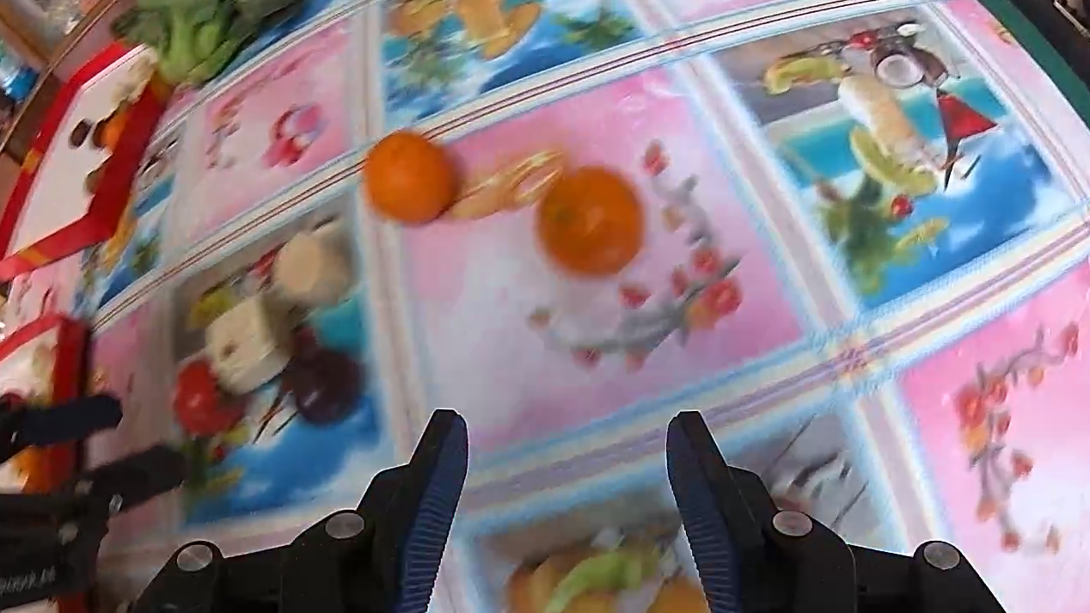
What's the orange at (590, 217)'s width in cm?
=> 3
